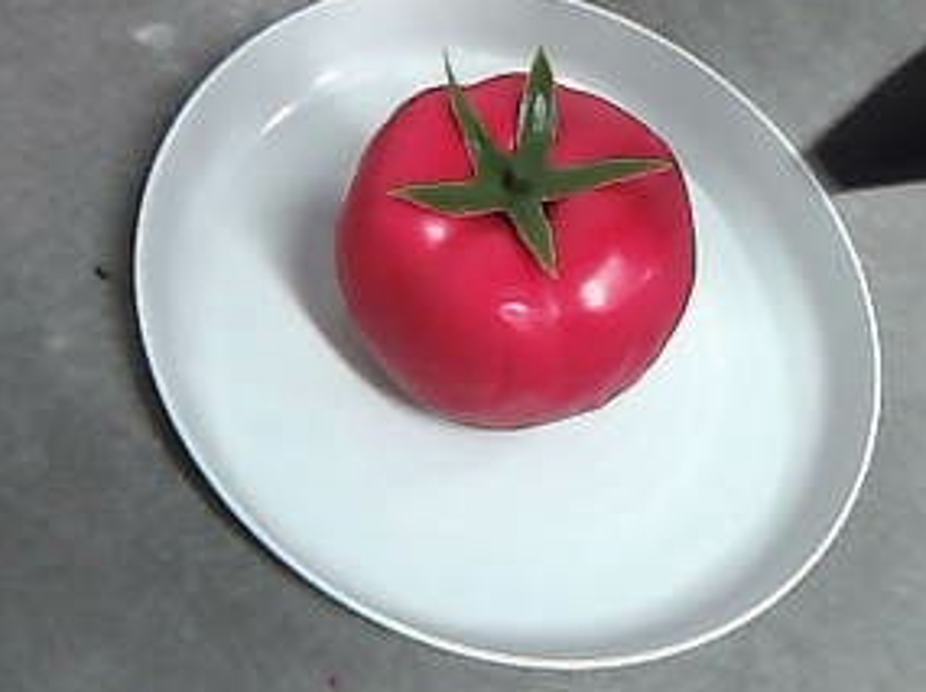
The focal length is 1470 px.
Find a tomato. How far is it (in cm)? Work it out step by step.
Position in the image: (518, 251)
Endpoints: (389, 373), (642, 120)
Span in the image = √((642 − 389)² + (373 − 120)²) = 358 px
True span ≈ 7.9 cm
Depth = focal length × true span ÷ span in the image = 1470 × 7.9 ÷ 358 = 32.4 cm
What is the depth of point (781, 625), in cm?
37.4
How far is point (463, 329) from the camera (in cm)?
31.2
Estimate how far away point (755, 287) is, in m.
0.402
